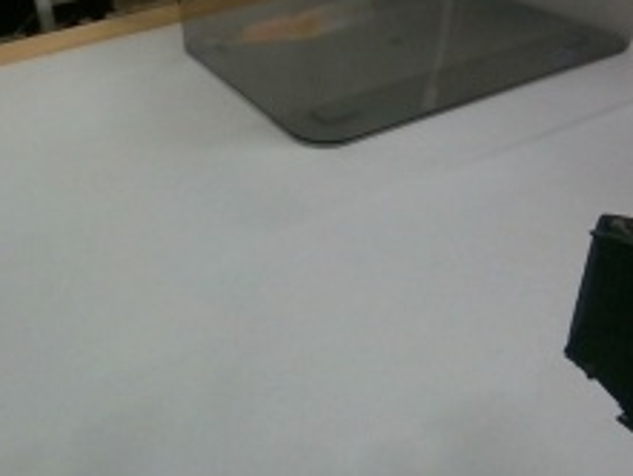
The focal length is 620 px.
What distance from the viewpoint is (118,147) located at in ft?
0.975

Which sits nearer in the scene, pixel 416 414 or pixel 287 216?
pixel 416 414

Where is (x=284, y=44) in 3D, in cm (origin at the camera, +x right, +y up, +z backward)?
(-1.5, 8.7, -27.9)

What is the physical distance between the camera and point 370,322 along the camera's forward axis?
0.216m

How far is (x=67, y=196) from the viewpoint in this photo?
0.871 ft

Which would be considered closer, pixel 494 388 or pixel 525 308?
pixel 494 388

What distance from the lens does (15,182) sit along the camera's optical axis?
27.4 cm

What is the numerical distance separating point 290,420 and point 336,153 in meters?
0.146

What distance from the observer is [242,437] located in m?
0.180

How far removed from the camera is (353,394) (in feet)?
0.633

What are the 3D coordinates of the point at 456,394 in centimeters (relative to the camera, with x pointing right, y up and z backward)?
(4.0, -4.6, -19.5)

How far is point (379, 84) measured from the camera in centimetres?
29.3

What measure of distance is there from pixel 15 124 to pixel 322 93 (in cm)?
16.8

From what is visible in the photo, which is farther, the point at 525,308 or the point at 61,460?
the point at 525,308

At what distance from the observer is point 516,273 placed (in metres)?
0.238

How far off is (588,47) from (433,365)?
242mm

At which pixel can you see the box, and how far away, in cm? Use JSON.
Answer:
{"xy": [419, 27], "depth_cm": 28.6}

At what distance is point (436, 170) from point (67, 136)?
0.184 m
